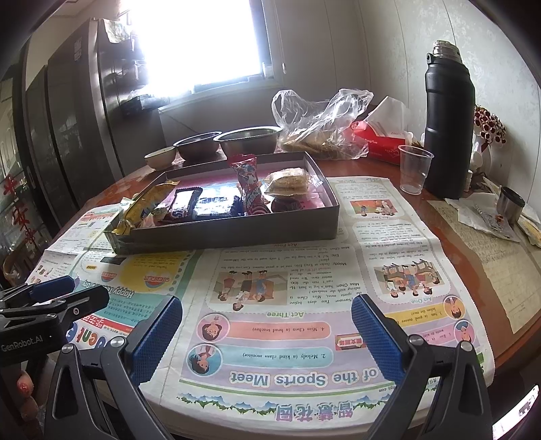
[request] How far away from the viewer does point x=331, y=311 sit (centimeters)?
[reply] approximately 15.2 centimetres
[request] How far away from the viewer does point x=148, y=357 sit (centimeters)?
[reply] approximately 6.3 centimetres
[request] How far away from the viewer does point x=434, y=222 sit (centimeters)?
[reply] approximately 22.2 centimetres
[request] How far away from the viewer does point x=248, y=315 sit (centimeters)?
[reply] approximately 15.8 centimetres
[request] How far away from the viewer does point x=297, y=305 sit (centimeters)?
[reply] approximately 16.2 centimetres
